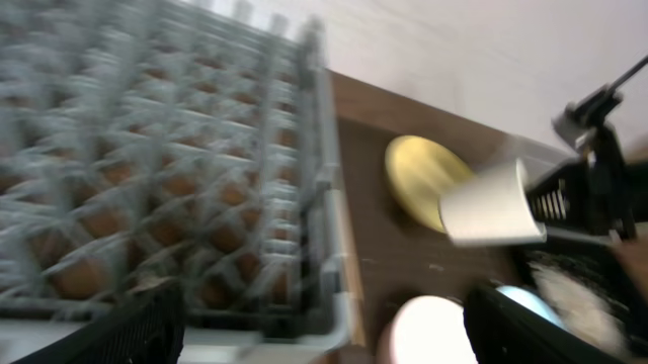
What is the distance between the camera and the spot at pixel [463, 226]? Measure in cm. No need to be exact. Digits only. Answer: 33
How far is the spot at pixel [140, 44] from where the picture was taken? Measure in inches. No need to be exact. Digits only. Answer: 16
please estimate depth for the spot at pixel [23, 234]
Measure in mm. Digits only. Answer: 251
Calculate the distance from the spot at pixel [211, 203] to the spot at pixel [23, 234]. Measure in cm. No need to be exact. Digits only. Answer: 15
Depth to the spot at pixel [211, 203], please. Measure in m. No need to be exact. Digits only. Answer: 0.34
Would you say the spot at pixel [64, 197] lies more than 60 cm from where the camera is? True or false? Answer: false
